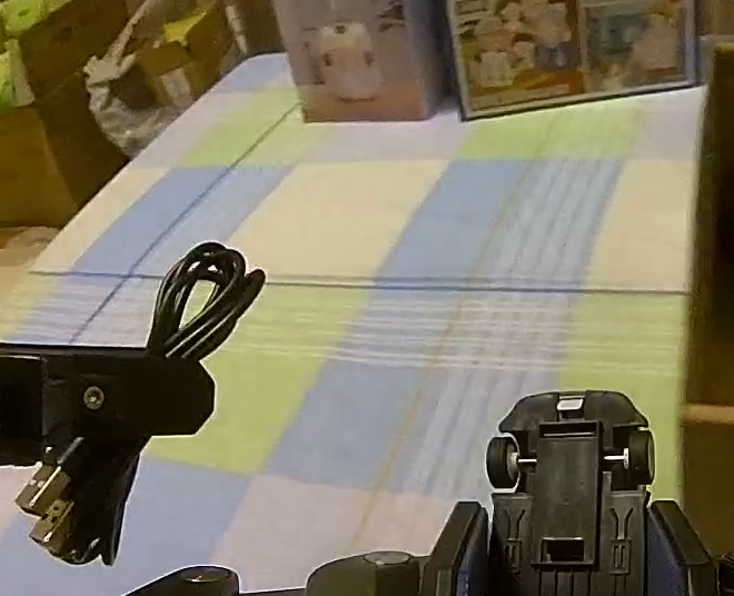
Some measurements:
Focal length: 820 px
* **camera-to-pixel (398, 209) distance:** 0.636m
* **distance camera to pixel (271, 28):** 1.895m
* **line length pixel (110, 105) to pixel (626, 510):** 1.393m
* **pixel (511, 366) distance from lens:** 0.461m
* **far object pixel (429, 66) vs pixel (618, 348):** pixel (429, 66)
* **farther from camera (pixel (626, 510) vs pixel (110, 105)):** pixel (110, 105)
